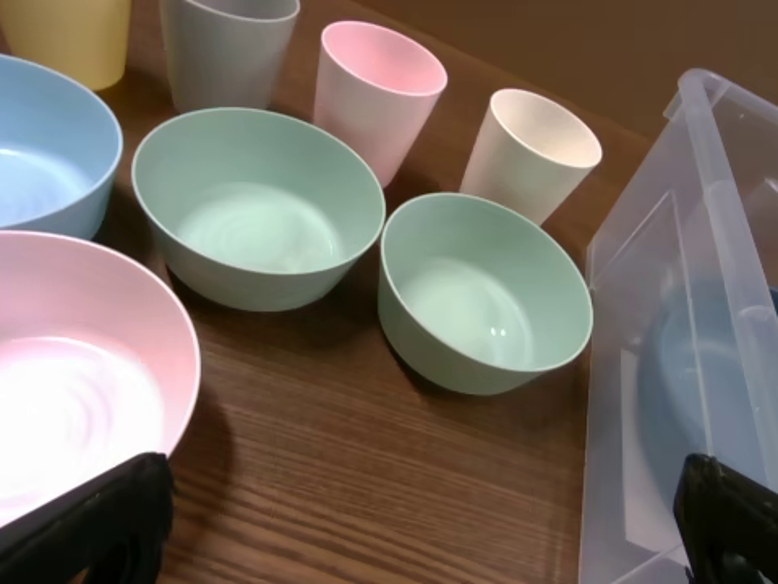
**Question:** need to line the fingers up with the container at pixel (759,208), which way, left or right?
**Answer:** right

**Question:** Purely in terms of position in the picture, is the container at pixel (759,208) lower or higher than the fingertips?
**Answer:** higher

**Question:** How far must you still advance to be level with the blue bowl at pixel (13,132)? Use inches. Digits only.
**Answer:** 8.1

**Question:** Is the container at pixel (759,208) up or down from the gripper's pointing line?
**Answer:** down

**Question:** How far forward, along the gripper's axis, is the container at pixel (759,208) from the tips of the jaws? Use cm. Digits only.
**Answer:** 28.3

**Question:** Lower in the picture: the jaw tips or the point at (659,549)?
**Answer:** the point at (659,549)

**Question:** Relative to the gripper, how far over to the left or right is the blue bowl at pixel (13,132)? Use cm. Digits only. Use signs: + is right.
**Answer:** -21.3

